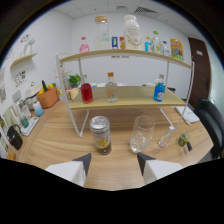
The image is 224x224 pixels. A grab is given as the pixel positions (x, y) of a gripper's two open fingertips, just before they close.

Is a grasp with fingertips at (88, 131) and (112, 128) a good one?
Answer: Yes

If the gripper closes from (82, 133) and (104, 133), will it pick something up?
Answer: No

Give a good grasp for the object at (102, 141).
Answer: [[88, 131], [112, 127]]

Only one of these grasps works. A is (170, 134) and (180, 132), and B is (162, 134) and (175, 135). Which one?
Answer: B

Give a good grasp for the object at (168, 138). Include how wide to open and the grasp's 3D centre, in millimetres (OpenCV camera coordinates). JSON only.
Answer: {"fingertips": [[164, 128], [171, 139]], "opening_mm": 56, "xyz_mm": [208, 79, 270]}

